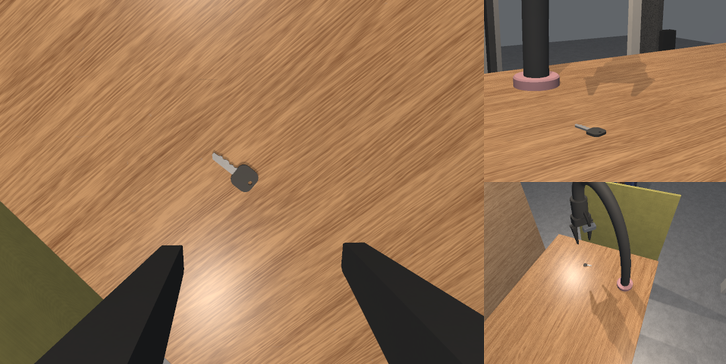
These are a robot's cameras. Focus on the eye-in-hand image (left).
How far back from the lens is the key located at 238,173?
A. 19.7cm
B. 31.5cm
B
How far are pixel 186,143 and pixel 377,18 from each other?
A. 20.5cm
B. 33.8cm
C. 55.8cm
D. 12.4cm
A
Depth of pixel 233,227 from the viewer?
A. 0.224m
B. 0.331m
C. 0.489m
B
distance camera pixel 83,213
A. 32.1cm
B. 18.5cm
A
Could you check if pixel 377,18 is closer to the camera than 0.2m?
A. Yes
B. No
B
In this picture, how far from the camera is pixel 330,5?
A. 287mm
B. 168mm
A
